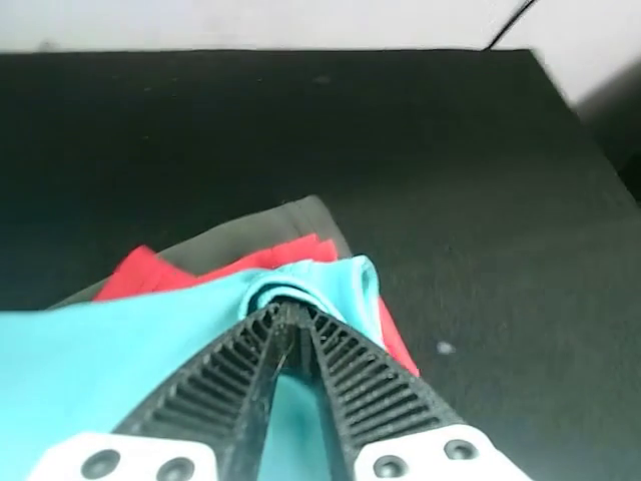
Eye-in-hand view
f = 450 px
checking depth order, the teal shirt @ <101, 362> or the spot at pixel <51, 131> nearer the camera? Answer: The teal shirt @ <101, 362>
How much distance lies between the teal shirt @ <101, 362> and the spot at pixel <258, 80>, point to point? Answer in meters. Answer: 0.195 meters
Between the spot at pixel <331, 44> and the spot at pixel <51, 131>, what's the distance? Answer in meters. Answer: 0.187 meters
